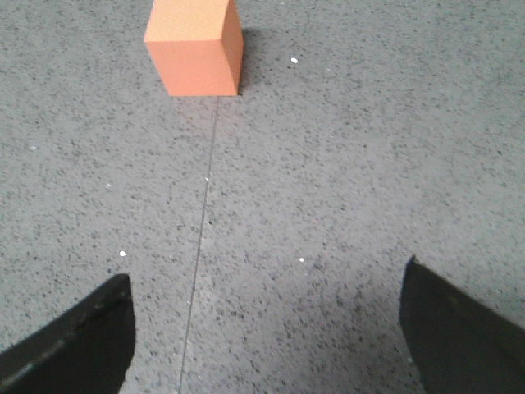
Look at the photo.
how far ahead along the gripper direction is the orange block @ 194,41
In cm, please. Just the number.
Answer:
21.6
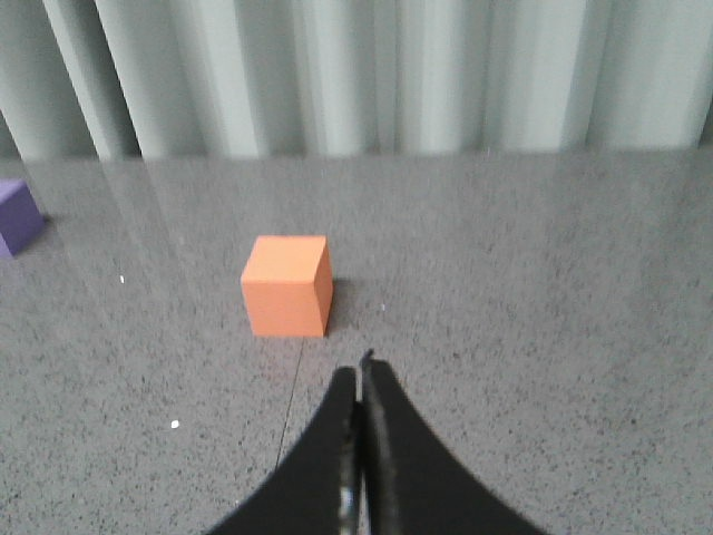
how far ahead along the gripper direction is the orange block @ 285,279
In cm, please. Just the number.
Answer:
29.3
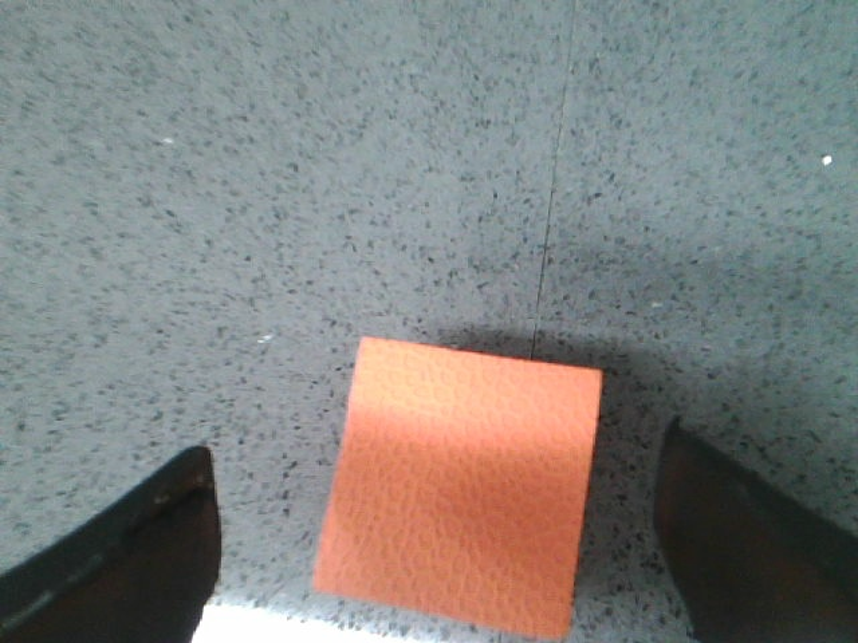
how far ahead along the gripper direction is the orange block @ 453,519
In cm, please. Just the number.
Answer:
2.8
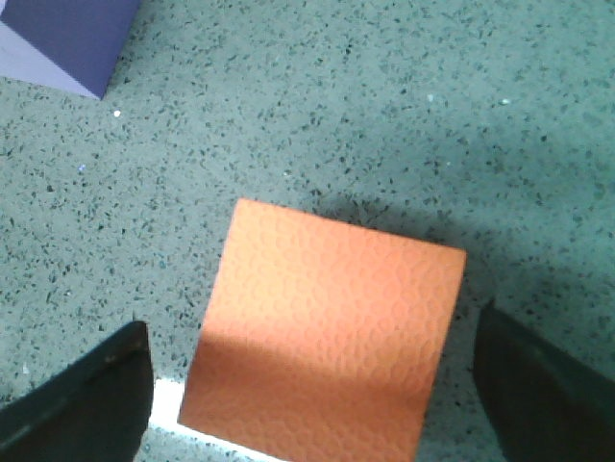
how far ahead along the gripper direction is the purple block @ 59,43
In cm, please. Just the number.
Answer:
8.9
